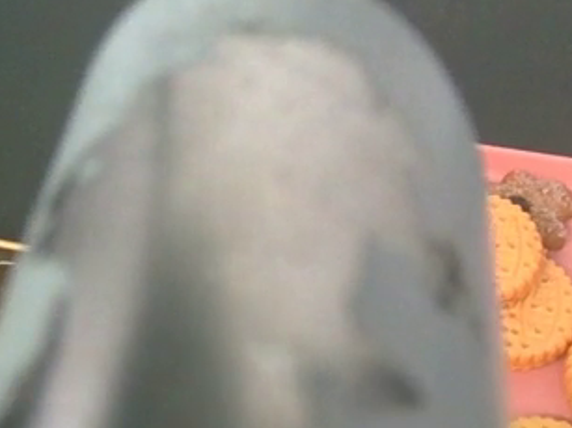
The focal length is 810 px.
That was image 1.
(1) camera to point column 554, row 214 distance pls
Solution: 31.2 cm
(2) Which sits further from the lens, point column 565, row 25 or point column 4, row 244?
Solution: point column 565, row 25
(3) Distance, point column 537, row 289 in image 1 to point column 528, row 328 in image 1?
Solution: 1.6 cm
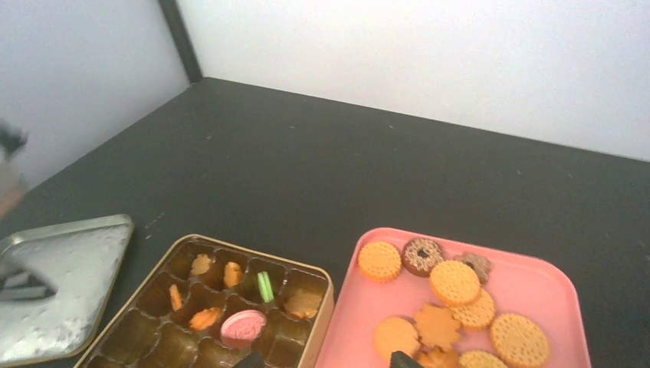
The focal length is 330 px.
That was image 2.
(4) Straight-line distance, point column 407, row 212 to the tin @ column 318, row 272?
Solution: 16.6 cm
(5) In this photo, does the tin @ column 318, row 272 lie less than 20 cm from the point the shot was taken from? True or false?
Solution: false
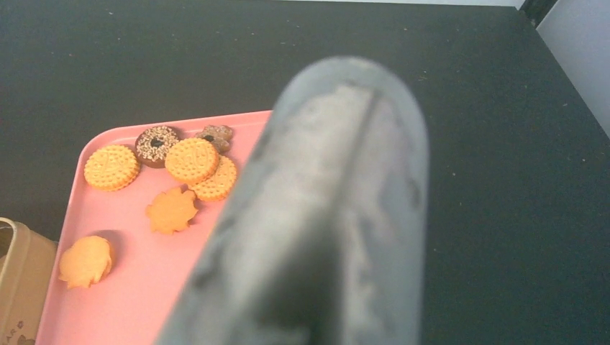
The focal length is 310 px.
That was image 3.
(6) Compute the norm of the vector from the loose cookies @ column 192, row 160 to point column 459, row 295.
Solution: 25.5 cm
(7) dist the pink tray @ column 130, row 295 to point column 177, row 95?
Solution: 21.8 cm
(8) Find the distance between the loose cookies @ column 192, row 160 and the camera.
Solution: 28.2 cm
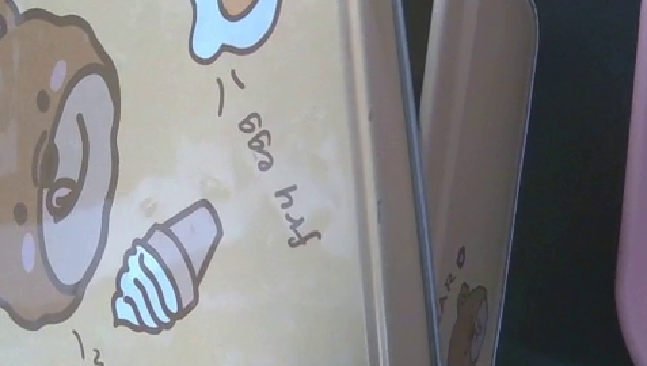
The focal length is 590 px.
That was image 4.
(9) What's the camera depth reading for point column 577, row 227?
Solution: 13.6 cm
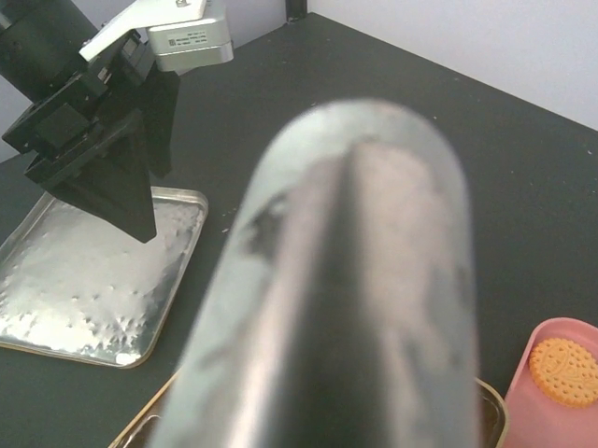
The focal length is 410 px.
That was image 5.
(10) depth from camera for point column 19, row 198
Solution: 44.5 cm
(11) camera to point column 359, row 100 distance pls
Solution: 53.1 cm
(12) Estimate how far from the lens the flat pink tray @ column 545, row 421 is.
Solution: 27.6 cm
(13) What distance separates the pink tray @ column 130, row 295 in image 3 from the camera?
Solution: 24.1 cm
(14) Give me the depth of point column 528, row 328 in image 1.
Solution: 27.9 cm
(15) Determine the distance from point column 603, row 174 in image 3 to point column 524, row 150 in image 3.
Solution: 7.8 cm
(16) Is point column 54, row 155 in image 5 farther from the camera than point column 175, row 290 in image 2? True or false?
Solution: false
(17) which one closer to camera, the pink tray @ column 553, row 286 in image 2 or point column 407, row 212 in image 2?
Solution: the pink tray @ column 553, row 286 in image 2
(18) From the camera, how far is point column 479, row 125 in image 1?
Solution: 35.6 cm
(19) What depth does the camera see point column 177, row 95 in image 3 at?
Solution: 35.7 cm
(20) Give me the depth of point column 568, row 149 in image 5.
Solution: 45.4 cm
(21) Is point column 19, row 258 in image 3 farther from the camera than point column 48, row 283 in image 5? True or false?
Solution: false
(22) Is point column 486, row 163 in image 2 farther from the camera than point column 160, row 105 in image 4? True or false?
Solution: true
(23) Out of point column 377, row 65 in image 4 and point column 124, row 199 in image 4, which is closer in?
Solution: point column 377, row 65 in image 4
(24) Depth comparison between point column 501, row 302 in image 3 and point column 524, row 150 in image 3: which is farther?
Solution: point column 524, row 150 in image 3
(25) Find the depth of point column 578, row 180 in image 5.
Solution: 42.4 cm
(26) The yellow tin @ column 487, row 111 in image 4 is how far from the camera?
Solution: 11.9 cm
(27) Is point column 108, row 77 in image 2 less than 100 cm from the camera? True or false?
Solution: true
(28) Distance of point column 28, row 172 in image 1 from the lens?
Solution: 35.4 cm
